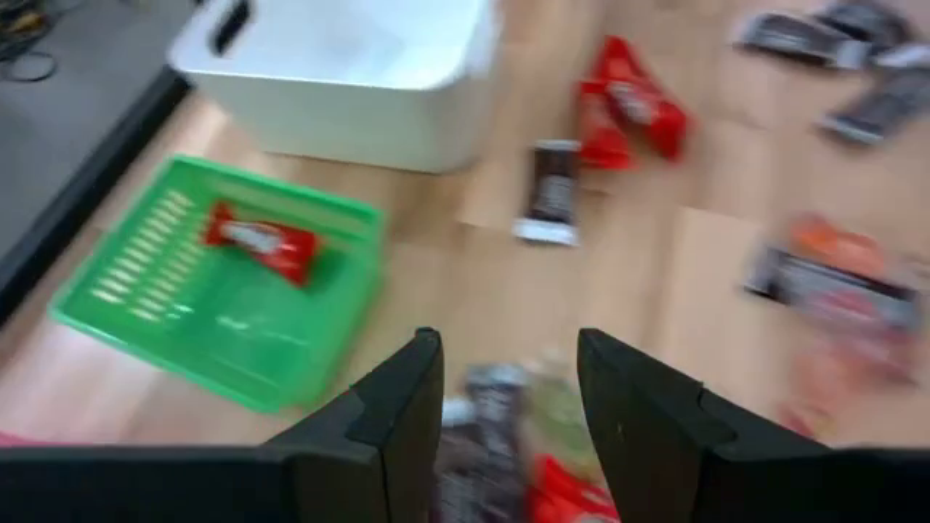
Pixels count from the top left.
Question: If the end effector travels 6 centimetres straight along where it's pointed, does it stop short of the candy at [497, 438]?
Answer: Yes

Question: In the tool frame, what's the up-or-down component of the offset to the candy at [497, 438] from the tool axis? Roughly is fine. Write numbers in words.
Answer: Ten centimetres down

